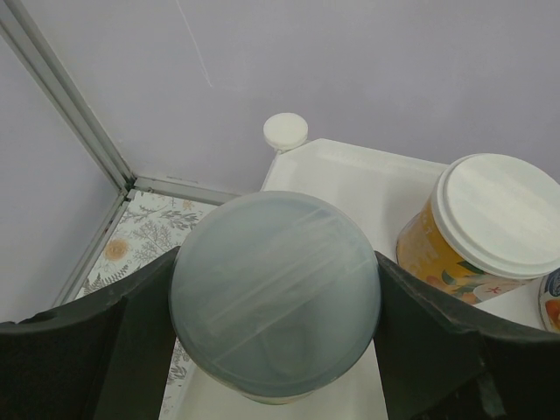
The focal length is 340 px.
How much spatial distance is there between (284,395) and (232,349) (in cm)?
2.1

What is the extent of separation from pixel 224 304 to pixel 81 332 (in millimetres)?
44

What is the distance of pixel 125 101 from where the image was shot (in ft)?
1.629

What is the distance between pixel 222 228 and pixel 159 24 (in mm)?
356

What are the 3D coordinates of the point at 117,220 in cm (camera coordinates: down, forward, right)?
(1.1, 61.0, -29.6)

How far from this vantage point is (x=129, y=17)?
1.235 ft

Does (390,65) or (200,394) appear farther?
(390,65)

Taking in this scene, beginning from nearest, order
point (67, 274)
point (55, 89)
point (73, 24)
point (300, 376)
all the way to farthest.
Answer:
point (300, 376), point (73, 24), point (55, 89), point (67, 274)

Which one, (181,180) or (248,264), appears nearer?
(248,264)

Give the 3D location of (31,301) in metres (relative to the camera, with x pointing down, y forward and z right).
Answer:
(0.133, 0.517, -0.384)

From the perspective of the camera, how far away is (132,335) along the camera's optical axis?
90mm

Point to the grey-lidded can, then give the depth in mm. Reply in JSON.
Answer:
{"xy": [276, 293], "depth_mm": 107}

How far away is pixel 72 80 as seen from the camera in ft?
1.587

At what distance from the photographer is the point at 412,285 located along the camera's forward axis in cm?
10.2

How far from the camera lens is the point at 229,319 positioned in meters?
0.104

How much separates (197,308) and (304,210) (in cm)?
4.8

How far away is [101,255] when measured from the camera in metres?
0.568

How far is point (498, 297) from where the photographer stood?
21.3 centimetres
